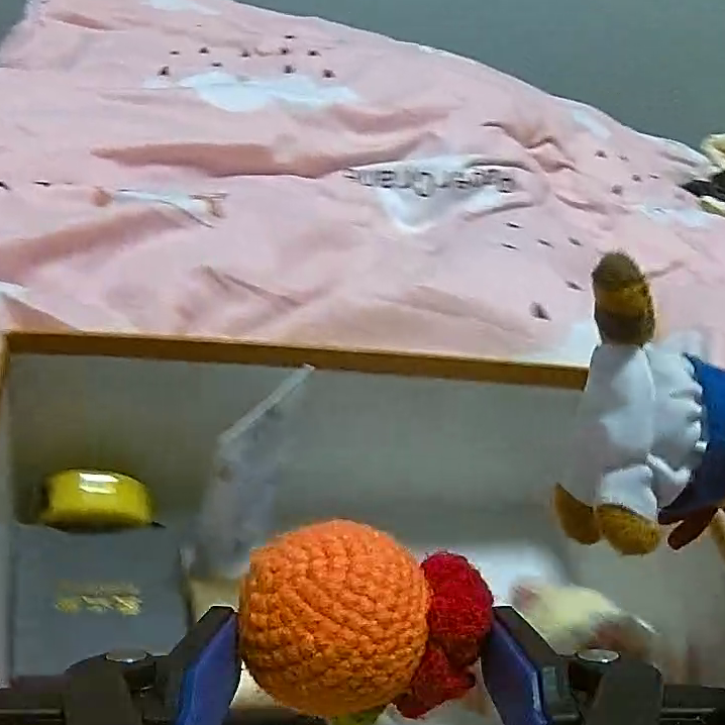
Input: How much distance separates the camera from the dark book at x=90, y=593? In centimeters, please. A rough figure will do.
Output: 29 centimeters
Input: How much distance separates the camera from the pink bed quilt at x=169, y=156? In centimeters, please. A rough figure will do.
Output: 58 centimeters
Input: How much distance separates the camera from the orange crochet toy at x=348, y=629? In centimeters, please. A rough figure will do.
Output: 14 centimeters
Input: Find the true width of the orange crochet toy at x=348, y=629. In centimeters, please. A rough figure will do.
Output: 5 centimeters
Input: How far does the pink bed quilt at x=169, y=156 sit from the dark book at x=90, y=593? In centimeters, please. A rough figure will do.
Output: 42 centimeters
